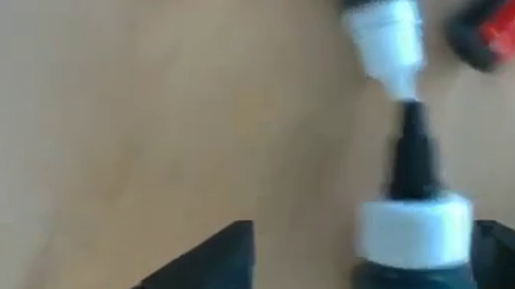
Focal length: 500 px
After a vertical flip (top swapped with bottom), which half of the image would the bottle near (494, 26) be in, right or left?
Answer: right
Cutting a strip off one side of this photo to lose the white cap near (416, 233) but keep the bottle near (494, 26), which side should I cut, right or left?
Answer: left
After the wrist spins the camera 360 degrees about its viewing axis, where does the white cap near (416, 233) appear, right or left?
Answer: right
